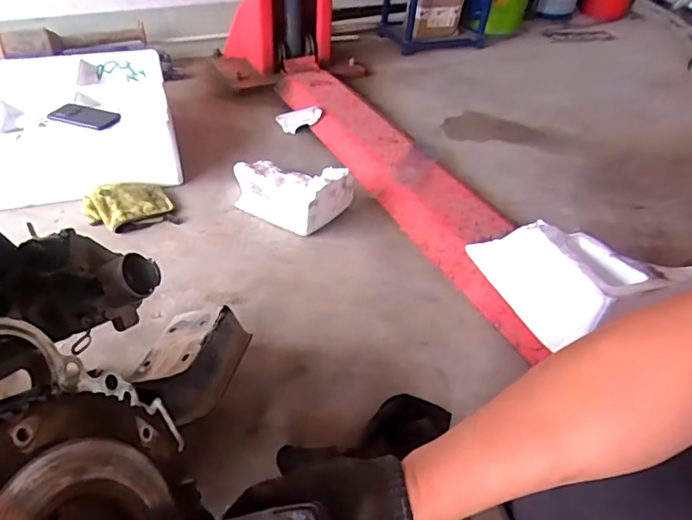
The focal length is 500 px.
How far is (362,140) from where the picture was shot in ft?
4.70

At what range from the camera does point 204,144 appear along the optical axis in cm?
134.1

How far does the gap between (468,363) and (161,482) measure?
0.63m

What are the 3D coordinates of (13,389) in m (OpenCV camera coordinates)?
(-0.441, 0.171, 0.640)

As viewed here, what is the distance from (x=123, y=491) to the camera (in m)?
0.37

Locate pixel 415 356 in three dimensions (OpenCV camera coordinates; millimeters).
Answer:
(127, 178, 933)

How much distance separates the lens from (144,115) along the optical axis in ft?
3.89

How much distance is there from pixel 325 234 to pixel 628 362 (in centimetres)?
90.3

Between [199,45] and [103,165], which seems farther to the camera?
[199,45]

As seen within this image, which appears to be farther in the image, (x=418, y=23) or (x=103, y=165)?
(x=418, y=23)

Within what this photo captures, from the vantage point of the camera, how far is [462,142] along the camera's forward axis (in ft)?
5.30

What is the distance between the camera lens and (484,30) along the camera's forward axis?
250.8cm

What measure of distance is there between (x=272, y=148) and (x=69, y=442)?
1.20 meters

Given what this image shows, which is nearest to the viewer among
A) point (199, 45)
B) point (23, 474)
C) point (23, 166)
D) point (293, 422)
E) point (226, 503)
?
point (23, 474)

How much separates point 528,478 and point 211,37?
2.00 metres

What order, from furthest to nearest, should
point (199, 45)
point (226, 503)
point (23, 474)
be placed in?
point (199, 45) > point (226, 503) > point (23, 474)

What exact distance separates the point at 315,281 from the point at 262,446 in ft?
1.26

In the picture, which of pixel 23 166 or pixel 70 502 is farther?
pixel 23 166

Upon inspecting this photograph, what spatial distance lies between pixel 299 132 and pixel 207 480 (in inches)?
44.82

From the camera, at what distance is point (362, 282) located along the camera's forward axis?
107.0cm

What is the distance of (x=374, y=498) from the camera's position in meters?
0.35

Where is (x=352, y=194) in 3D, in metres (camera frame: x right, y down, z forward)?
(0.014, -0.164, 1.261)

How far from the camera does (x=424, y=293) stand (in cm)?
106.7
